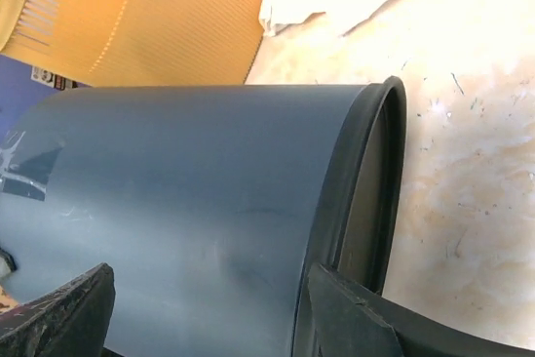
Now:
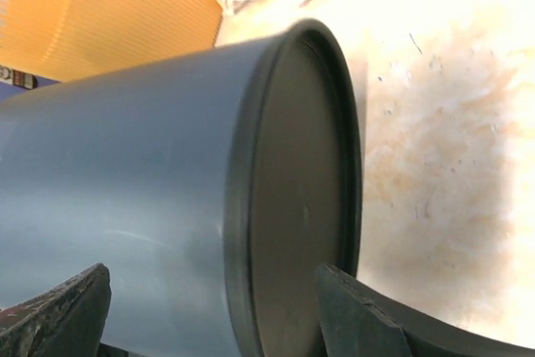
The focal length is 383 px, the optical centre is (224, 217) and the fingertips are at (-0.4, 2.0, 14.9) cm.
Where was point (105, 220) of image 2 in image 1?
[139, 235]
